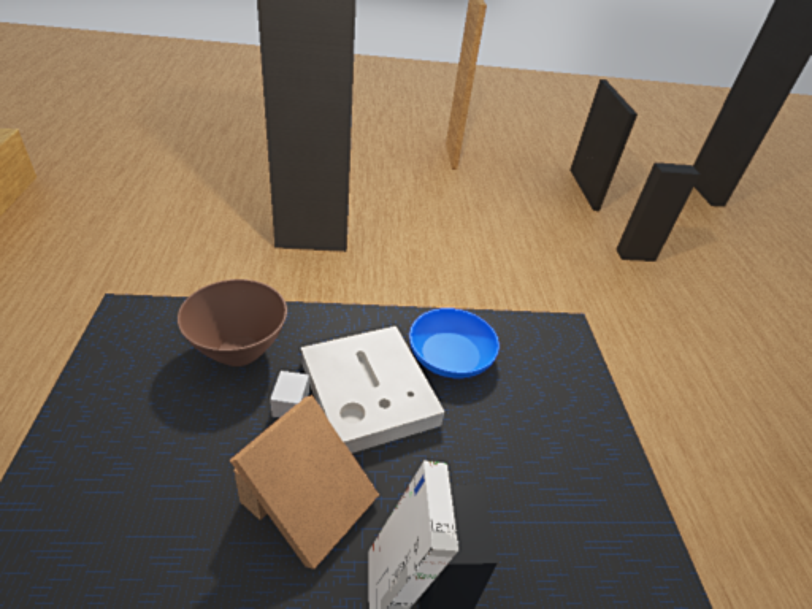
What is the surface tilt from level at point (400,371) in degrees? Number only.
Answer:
0
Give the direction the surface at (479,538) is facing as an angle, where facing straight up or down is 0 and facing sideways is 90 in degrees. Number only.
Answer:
0
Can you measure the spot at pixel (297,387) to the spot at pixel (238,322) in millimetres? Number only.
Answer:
185
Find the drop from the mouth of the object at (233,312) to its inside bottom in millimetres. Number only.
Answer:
83
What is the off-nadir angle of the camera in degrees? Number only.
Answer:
49
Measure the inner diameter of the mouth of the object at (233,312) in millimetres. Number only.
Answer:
151
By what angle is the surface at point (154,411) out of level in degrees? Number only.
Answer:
0
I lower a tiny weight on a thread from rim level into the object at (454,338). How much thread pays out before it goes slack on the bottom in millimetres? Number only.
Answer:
34
